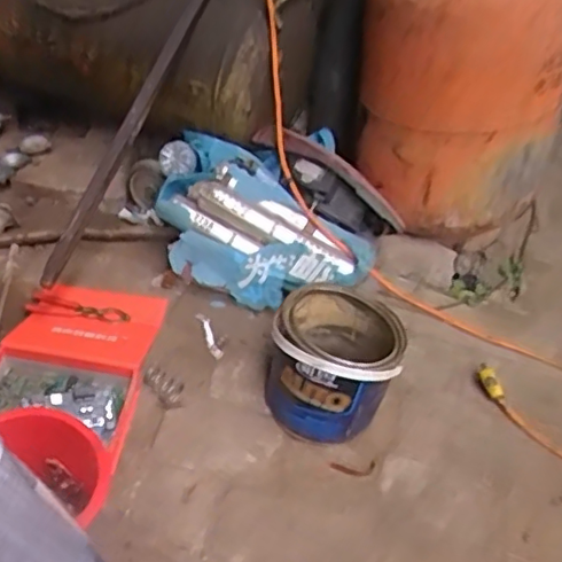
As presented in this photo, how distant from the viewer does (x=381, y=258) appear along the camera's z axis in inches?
45.57

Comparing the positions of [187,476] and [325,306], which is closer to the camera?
[187,476]

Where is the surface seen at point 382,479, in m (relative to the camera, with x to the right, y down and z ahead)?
(0.123, 0.255, 0.846)

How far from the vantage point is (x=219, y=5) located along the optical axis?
1.12m

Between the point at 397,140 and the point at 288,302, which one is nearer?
the point at 288,302

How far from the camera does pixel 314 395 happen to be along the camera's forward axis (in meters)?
0.83

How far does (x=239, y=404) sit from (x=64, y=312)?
1.088 ft

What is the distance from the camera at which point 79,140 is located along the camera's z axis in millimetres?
1427

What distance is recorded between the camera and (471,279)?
3.863 ft

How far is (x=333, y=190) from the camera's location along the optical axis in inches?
42.91

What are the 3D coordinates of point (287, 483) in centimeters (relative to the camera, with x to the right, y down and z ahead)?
(0.5, 26.1, 83.3)

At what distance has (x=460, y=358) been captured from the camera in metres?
1.01

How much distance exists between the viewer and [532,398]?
3.194 feet

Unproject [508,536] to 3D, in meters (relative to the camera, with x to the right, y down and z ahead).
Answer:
(0.263, 0.307, 0.813)

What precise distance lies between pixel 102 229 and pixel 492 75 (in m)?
0.66

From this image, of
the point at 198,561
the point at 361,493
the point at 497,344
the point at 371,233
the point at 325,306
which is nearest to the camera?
the point at 198,561

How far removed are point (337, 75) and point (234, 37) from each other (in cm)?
27.4

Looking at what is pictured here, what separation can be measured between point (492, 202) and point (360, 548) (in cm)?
59.5

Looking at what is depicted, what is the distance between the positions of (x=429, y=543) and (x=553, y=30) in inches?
26.85

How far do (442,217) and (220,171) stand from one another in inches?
14.45

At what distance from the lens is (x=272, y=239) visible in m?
1.06

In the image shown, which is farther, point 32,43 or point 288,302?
point 32,43

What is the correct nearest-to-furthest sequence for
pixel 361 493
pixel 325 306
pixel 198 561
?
pixel 198 561, pixel 361 493, pixel 325 306
